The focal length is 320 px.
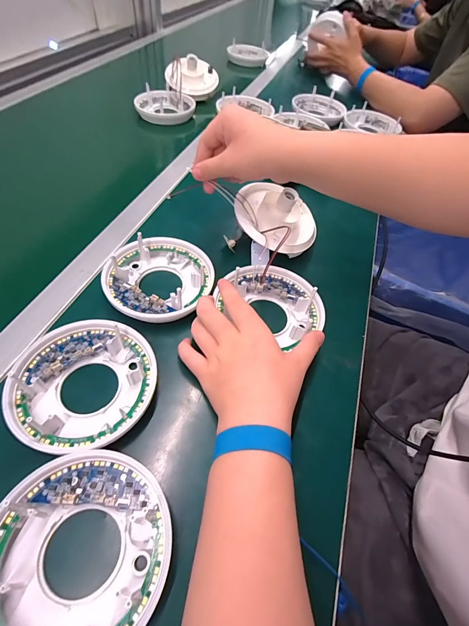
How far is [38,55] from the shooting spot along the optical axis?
90.8 cm

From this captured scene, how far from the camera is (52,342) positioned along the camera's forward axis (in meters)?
0.33

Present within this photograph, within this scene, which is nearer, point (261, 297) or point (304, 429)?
point (304, 429)

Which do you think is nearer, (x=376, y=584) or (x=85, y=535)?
(x=85, y=535)

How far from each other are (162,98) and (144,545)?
849mm

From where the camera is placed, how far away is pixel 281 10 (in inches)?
81.12

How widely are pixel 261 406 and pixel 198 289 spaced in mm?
193

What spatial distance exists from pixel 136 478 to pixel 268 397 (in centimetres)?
12.8

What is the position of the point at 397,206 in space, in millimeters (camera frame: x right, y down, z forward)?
(184, -120, 357)

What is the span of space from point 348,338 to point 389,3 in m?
2.19

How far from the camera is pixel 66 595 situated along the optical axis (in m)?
0.22

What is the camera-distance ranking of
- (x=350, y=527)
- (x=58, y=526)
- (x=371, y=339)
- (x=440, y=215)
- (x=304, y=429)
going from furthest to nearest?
(x=371, y=339) > (x=350, y=527) > (x=440, y=215) > (x=304, y=429) > (x=58, y=526)

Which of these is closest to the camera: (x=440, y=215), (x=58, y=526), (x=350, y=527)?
(x=58, y=526)

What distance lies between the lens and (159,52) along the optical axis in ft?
3.75

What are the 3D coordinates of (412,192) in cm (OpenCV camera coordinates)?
(19.3, -13.0, 34.3)

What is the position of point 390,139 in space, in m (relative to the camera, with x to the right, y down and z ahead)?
(0.162, -0.180, 0.329)

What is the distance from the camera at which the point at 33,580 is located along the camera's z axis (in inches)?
8.93

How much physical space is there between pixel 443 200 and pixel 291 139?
0.17 meters

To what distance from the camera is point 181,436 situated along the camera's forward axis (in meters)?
0.30

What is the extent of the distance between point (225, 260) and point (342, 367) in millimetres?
215

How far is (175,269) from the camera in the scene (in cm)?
42.1

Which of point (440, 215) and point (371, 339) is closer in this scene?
point (440, 215)

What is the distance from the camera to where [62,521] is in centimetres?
25.0
